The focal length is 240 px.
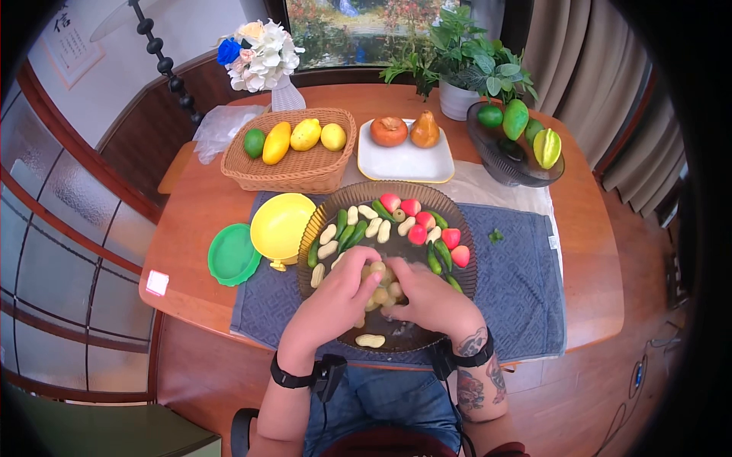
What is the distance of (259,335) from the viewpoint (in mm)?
384

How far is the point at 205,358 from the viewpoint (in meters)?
1.05

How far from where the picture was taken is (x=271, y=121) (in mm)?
531

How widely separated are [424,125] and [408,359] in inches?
17.93

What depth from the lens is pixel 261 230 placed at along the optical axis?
1.343 feet

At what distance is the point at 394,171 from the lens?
0.47 m

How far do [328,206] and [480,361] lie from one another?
323 mm

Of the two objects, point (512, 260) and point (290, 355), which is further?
point (512, 260)

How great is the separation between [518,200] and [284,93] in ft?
2.17

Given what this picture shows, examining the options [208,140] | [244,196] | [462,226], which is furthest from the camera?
[208,140]

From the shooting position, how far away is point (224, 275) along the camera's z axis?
0.43 metres

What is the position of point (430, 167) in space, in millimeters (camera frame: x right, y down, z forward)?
(197, -150, 459)

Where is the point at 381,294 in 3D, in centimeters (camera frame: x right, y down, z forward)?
(5.7, 7.5, 30.1)

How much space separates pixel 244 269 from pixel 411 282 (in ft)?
1.01

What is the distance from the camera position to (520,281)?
1.122 feet

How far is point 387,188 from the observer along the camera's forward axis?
385 mm

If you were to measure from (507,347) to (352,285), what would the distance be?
0.32 meters

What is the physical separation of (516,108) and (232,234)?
28.20 inches

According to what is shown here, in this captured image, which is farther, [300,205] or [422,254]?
[300,205]

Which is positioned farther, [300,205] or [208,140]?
[208,140]

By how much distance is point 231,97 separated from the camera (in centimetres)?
93.8

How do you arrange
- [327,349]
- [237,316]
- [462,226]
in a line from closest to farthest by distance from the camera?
[462,226], [327,349], [237,316]

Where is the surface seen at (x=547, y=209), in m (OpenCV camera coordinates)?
(0.495, -0.067, 0.385)
